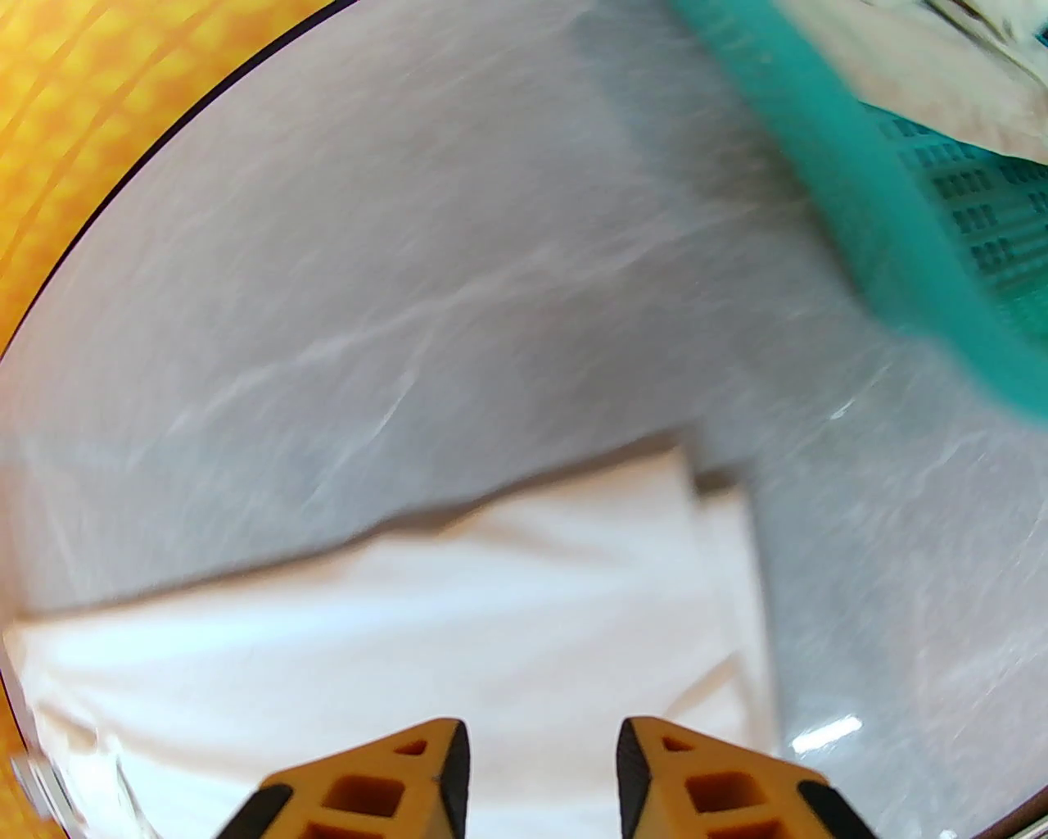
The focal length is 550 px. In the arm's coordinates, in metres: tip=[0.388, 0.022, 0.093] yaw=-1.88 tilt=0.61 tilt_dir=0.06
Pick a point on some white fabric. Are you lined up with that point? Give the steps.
White fabric: at (580, 604)
Spot straight below the gripper: (604, 619)
Offset right in the picture ≈ -0.008 m
Offset up in the picture ≈ 0.006 m
Picture right, in the arm's axes = (cos(yaw), sin(yaw)) = (cos(-1.88), sin(-1.88)) = (-0.304, -0.953)
Picture up, in the arm's axes = (-sin(yaw), cos(yaw)) = (0.953, -0.304)
Move = offset right × picture right + offset up × picture up = -0.008 × (-0.304, -0.953) + 0.006 × (0.953, -0.304) = (0.008, 0.006) m
Goal = tip + move = (0.388, 0.022) + (0.008, 0.006) = (0.396, 0.028) m
Length of the move = √(0.008² + 0.006²) = 0.010 m
Lined up (within 0.02 m)? 0.010 < 0.02, so yes
